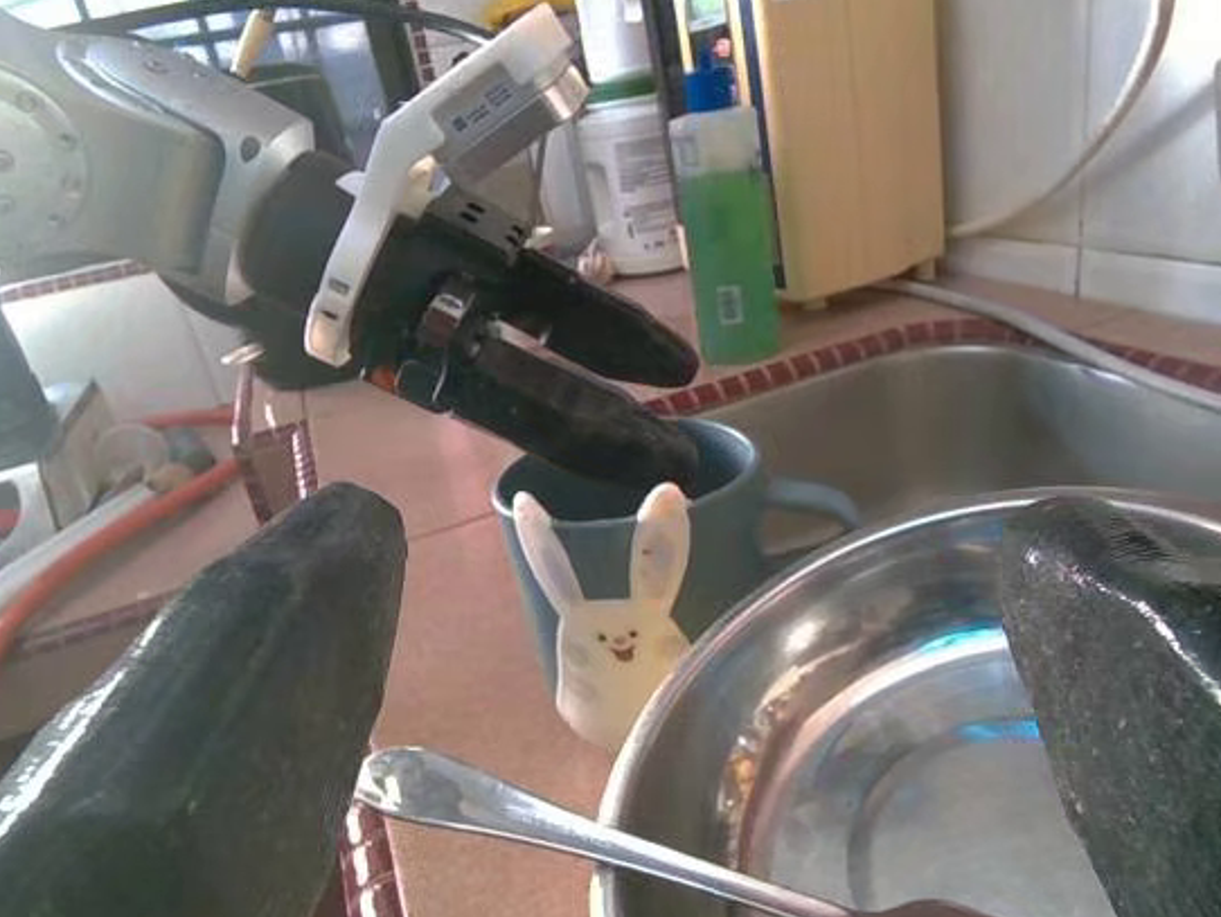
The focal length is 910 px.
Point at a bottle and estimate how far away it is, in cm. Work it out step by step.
Position in the image: (724, 192)
Opposite edges: (706, 68), (748, 361)
Size in the image = √((748 − 706)² + (361 − 68)²) = 296 px
True size ≈ 19.9 cm
Depth = focal length × true size / size in the image = 910 × 19.9 / 296 = 61.2 cm
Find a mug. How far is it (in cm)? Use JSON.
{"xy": [710, 582], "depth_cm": 25.9}
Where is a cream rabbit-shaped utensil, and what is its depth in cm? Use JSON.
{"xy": [620, 647], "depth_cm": 26.3}
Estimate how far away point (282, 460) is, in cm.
69.1
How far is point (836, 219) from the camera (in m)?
0.692
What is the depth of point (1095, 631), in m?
0.078
